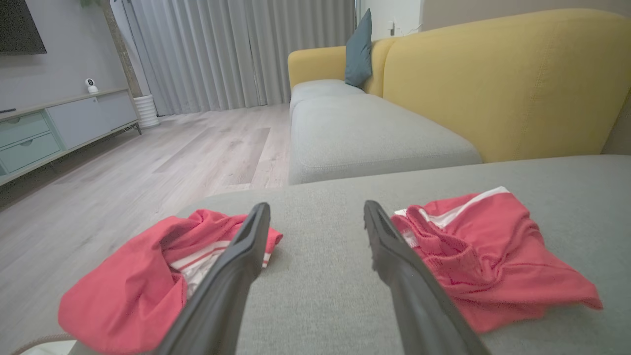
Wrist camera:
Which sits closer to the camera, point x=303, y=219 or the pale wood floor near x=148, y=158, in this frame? point x=303, y=219
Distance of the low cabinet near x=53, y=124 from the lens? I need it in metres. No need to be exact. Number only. 1.65
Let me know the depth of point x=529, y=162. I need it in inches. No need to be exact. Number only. 19
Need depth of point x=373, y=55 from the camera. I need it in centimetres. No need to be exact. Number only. 170
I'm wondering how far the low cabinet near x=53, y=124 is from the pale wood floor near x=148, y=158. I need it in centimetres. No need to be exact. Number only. 66
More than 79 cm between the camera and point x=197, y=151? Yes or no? yes
